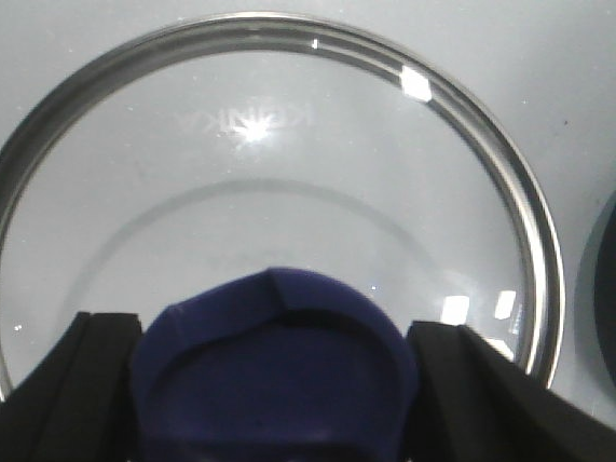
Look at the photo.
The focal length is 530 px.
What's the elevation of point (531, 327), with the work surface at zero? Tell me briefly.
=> It's 2.4 inches up.
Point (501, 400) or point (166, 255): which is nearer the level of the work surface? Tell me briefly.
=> It's point (166, 255).
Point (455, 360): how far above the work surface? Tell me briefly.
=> Its height is 4.6 inches.
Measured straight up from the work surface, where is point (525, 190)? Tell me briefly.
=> Its height is 2.2 inches.
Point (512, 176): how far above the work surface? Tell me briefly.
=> Its height is 2.1 inches.
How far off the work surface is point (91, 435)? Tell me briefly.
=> It's 5.3 inches up.
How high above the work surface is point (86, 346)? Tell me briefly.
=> Its height is 4.5 inches.
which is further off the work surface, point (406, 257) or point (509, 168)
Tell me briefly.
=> It's point (509, 168).
